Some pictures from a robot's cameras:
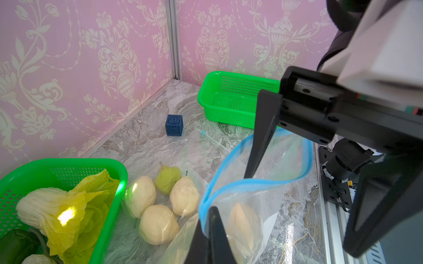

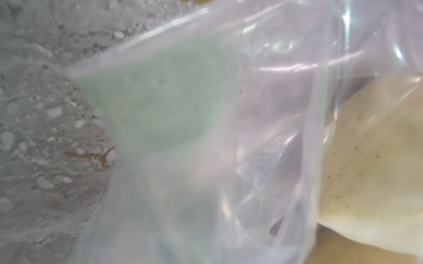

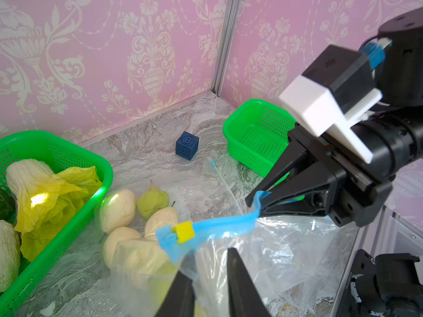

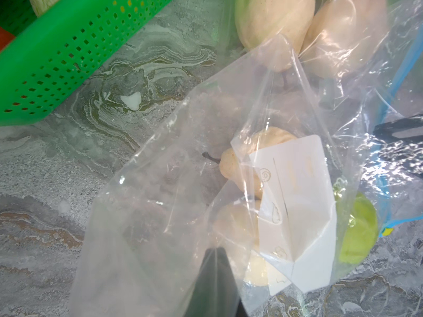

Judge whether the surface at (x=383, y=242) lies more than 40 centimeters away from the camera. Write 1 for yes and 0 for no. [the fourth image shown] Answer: 0
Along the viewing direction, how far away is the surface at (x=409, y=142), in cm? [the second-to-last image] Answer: Looks like 16 centimeters.
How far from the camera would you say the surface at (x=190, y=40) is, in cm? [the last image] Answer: The depth is 20 centimeters.
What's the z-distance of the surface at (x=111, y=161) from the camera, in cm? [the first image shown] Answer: 37 centimeters, roughly.
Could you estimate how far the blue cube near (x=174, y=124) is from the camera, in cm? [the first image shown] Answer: It's about 52 centimeters away.
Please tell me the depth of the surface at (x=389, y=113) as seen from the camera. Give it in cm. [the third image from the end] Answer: I'd estimate 9 centimeters.
